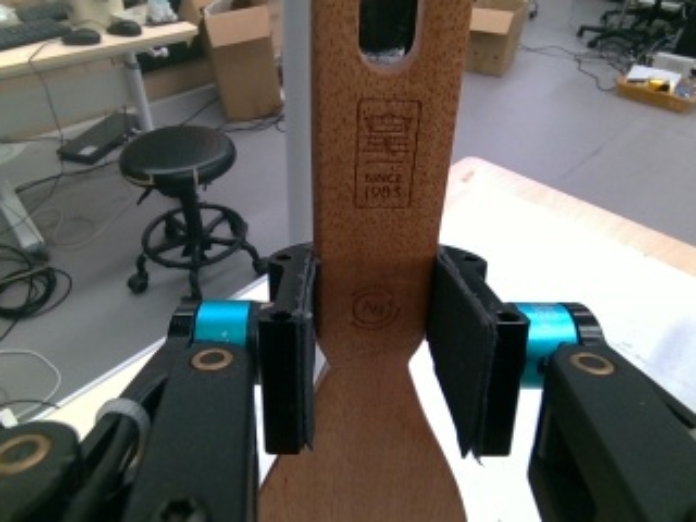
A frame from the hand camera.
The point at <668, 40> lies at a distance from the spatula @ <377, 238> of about 416.7cm.
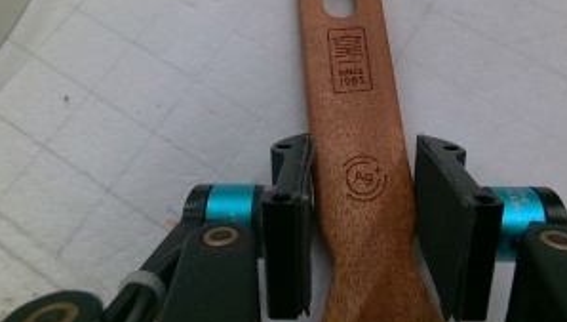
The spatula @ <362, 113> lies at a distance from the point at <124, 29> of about 8.3cm.
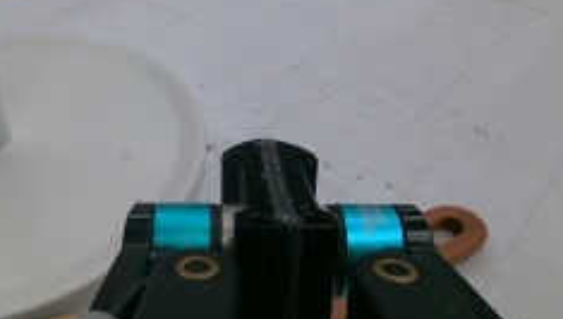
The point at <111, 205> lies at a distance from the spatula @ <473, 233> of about 15.1cm.
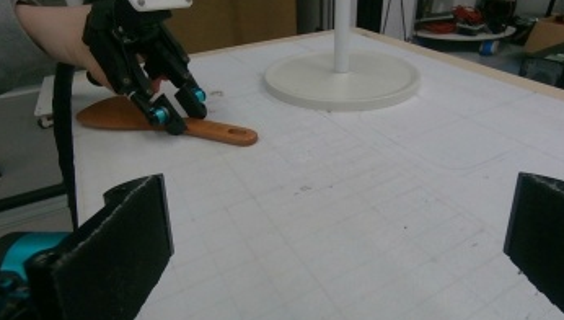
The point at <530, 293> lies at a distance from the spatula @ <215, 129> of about 28.9cm.
